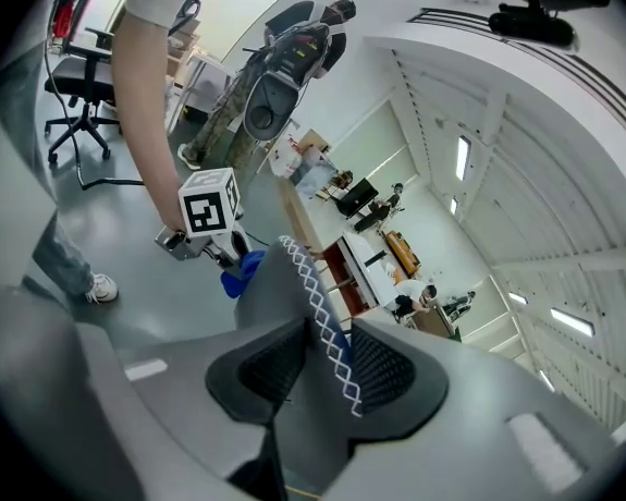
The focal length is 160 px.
is the surface at (346, 224) more distant from the lens than the surface at (215, 300)
(yes/no)
Yes.
Is the distance from the camera to the surface at (403, 166) smaller than the distance from the camera to the surface at (281, 173)? (yes/no)
No.
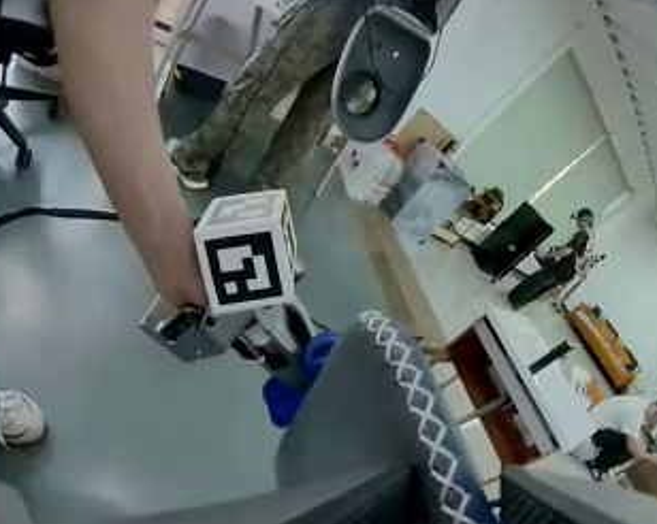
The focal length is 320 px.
is the surface at (291, 393) more distant from the lens than the surface at (521, 45)
(yes/no)
No.
Is the distance from the camera to the surface at (566, 433) smaller than the distance from the camera to the surface at (519, 239)? (yes/no)
Yes.
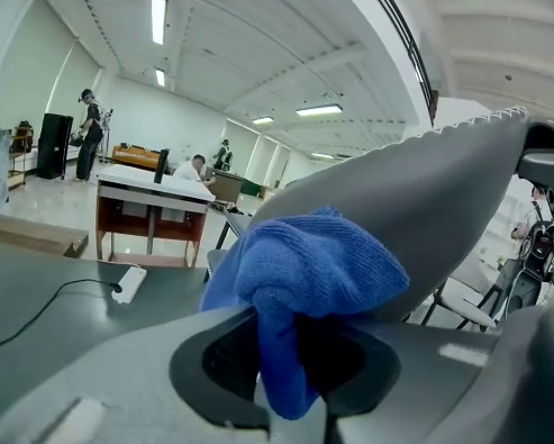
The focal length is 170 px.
is the surface at (161, 279) more distant from the lens than the surface at (227, 206)
(yes/no)
No.
Is the distance from the camera to the surface at (323, 119) smaller than the distance from the camera to the surface at (297, 168)? (yes/no)
Yes.
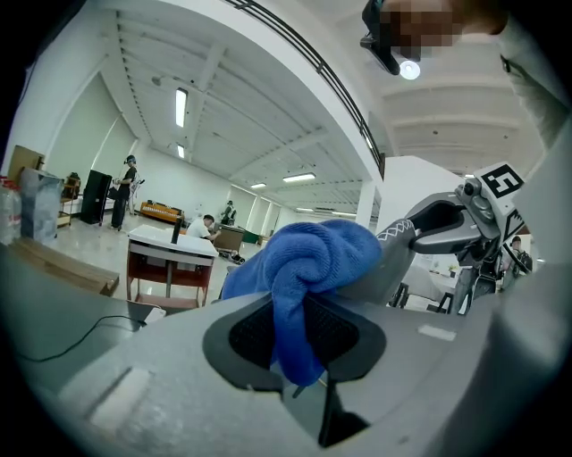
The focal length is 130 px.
is the surface at (307, 284) more distant from the lens than the surface at (233, 122)
(yes/no)
No.
Is the distance from the camera to the surface at (339, 186) smaller than the distance from the camera to the surface at (282, 137)? (yes/no)
No.
